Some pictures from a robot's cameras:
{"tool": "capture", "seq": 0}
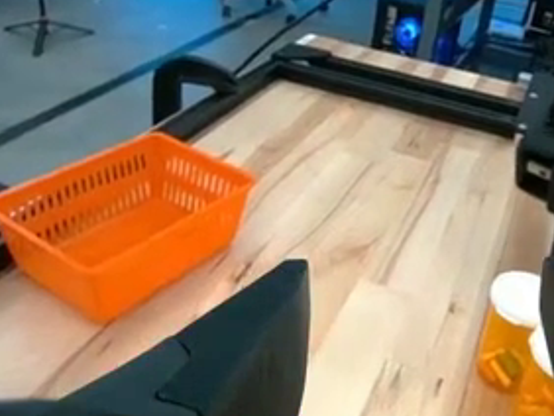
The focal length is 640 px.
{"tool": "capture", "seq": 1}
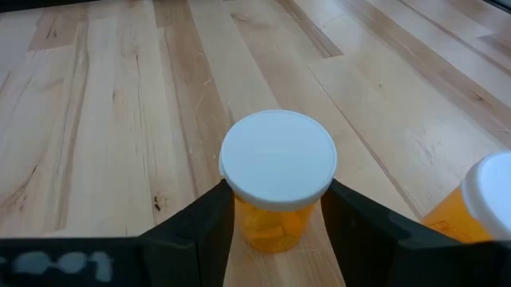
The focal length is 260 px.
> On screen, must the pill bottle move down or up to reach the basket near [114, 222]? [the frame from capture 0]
up
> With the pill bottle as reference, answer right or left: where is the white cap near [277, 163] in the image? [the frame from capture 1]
left
